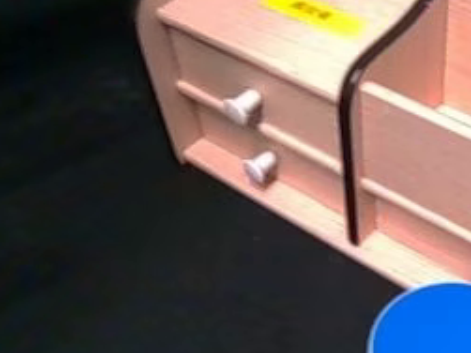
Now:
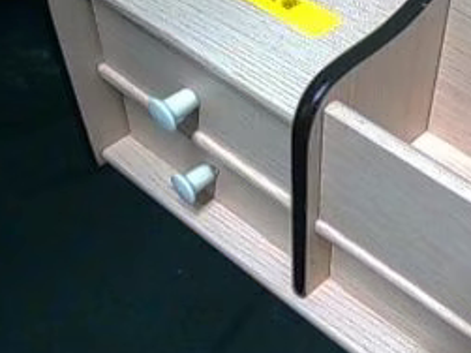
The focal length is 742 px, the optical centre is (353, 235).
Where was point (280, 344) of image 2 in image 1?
[342, 284]
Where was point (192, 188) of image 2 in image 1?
[260, 170]
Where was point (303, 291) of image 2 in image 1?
[356, 242]
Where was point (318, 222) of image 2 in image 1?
[363, 180]
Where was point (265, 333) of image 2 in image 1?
[330, 277]
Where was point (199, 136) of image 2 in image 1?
[263, 126]
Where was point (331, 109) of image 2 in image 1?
[366, 88]
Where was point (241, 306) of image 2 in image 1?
[308, 259]
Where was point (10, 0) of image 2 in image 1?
[87, 43]
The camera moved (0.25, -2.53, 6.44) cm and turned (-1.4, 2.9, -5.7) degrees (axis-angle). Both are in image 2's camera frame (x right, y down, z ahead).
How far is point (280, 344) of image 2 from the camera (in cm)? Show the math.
Same point in image 1: (342, 284)
Lens distortion: small
Corrected for the turn = (342, 284) rotated by (1.4, -2.9, 5.7) degrees = (301, 263)
Disparity in y = 263 − 344 = -81 px
Pixels from centre = 263 − 235 = 28 px
Depth = (focal length × move down − pixels from centre × move ahead) / disparity = (742 × (-2.53) − 28 × 6.44) / (-81) = (-1877.26 − 180.32) / (-81) = -2057.58 / (-81) = 25.4 cm
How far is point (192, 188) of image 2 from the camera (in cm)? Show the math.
Same point in image 1: (260, 170)
Lens distortion: small
Corrected for the turn = (260, 170) rotated by (1.4, -2.9, 5.7) degrees = (229, 140)
Disparity in y = 140 − 188 = -48 px
Pixels from centre = 140 − 235 = -95 px
Depth = (focal length × move down − pixels from centre × move ahead) / disparity = (742 × (-2.53) − (-95) × 6.44) / (-48) = (-1877.26 − (-611.8)) / (-48) = -1265.46 / (-48) = 26.4 cm
